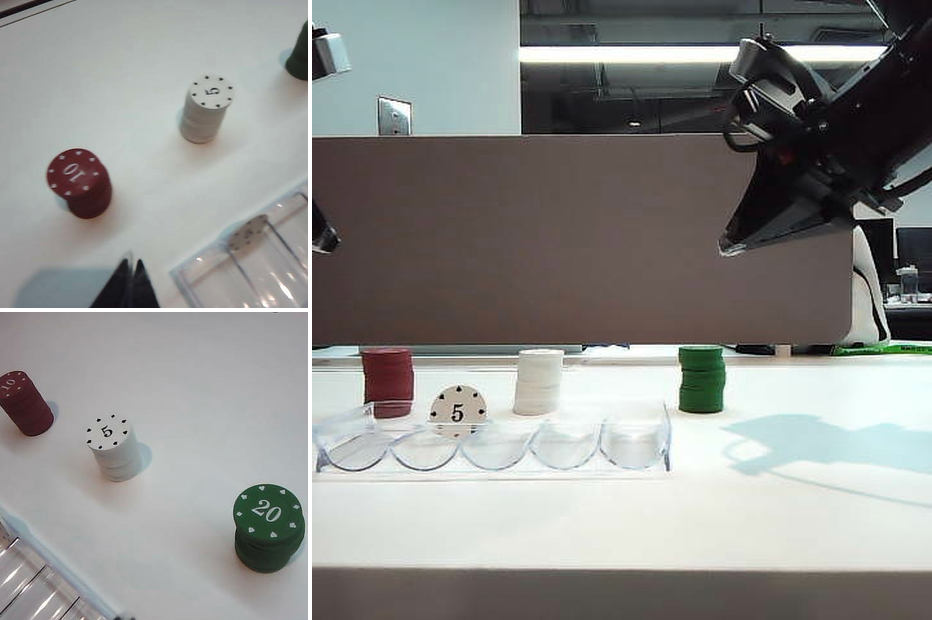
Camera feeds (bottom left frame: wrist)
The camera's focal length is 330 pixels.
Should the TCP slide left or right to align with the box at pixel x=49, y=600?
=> Left, as far as I can tell.
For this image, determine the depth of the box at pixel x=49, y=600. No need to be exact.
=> Somewhere near 26 cm.
